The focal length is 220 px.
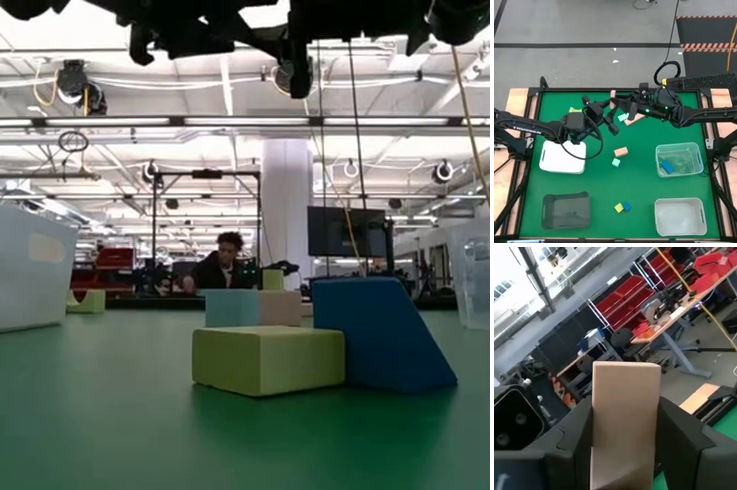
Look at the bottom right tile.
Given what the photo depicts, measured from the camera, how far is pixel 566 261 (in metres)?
4.078

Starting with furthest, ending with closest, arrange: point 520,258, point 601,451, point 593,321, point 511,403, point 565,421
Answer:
point 593,321 → point 520,258 → point 511,403 → point 601,451 → point 565,421

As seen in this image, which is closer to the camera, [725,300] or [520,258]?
[520,258]

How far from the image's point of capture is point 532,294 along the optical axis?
13.872ft

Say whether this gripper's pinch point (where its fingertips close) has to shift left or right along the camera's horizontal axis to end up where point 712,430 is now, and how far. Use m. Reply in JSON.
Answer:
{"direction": "right", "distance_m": 0.030}

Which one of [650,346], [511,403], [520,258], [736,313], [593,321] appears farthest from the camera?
[593,321]

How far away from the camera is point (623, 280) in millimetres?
4447

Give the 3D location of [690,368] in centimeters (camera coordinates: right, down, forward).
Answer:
(89.6, 0.5, 269.0)

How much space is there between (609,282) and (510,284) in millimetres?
1963

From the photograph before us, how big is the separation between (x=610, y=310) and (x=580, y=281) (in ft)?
3.406

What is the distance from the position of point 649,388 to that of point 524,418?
0.346 ft

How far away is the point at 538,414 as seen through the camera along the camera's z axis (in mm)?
162

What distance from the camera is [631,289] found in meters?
4.192

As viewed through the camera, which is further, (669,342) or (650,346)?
(650,346)

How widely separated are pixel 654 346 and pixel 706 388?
9.679 feet

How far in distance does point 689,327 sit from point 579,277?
247.8 cm

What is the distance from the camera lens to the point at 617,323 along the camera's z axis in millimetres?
4235

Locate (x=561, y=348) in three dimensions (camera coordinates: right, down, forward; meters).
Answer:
(-1.090, -0.402, 4.344)

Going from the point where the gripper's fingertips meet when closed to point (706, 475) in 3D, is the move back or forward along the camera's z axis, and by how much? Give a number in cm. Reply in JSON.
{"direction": "back", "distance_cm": 5.0}

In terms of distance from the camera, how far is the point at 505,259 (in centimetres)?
325.7

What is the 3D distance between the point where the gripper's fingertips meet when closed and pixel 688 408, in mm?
619

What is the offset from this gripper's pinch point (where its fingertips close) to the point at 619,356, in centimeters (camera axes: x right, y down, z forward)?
(5.5, -23.6, 371.9)

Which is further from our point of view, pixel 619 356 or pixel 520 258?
pixel 619 356

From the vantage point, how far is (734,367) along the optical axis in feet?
7.502

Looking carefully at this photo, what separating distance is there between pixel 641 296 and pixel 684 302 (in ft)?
6.169

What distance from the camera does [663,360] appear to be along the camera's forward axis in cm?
355.4

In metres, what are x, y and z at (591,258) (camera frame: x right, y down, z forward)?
(-0.490, -2.231, 4.375)
